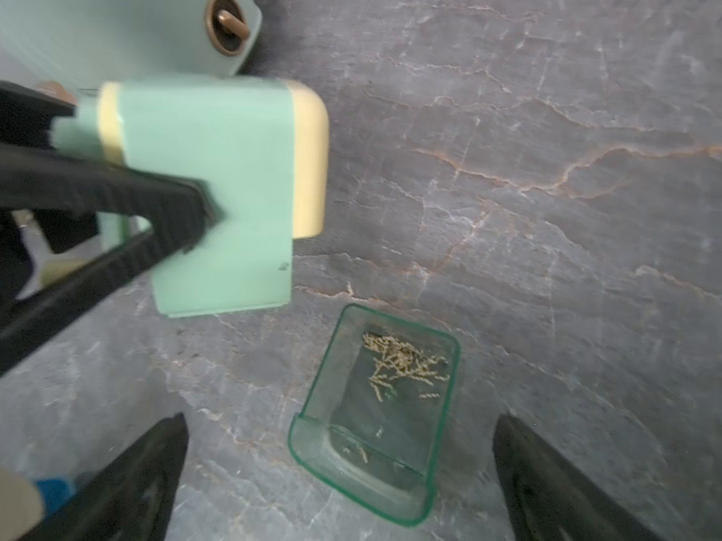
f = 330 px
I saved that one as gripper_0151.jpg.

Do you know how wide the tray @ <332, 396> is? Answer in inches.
roughly 2.5 inches
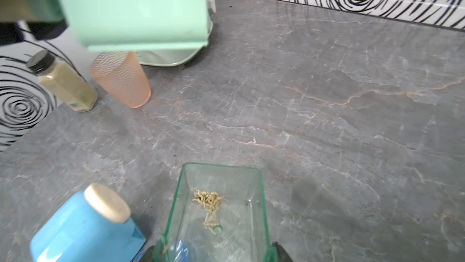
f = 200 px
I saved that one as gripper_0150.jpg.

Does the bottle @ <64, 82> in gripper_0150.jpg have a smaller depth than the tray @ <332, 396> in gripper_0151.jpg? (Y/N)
N
